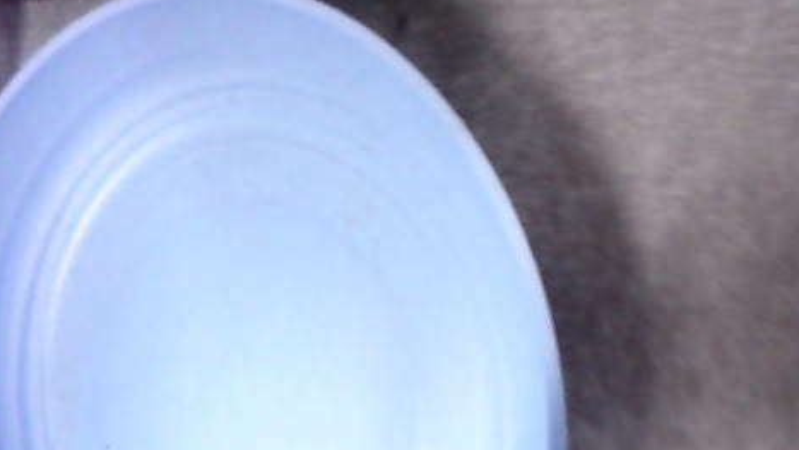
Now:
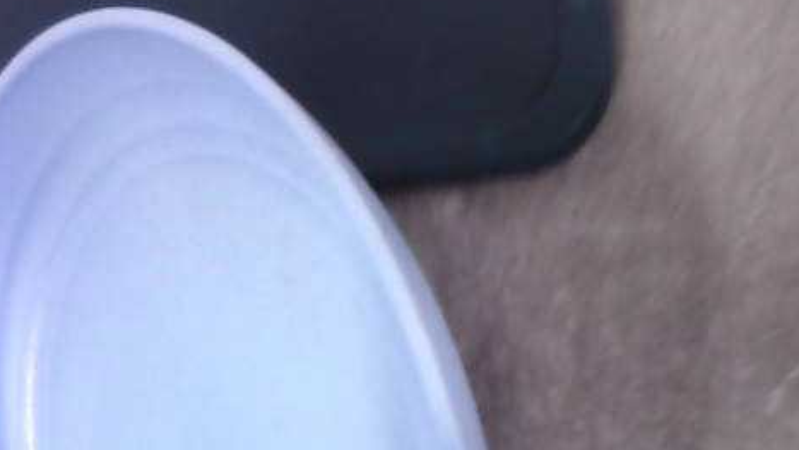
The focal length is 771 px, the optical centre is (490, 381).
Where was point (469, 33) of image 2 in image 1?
out of view
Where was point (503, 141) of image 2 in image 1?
out of view
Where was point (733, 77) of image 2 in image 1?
out of view
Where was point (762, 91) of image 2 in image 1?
out of view
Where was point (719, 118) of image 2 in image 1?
out of view
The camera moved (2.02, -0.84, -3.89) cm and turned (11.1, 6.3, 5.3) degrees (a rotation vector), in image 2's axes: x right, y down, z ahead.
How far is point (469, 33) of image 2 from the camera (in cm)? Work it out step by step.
Match in image 1: out of view, so can't triangulate
Depth ~ 20.8 cm
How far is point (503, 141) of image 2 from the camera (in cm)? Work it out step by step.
Match in image 1: out of view, so can't triangulate
Depth ~ 20.0 cm
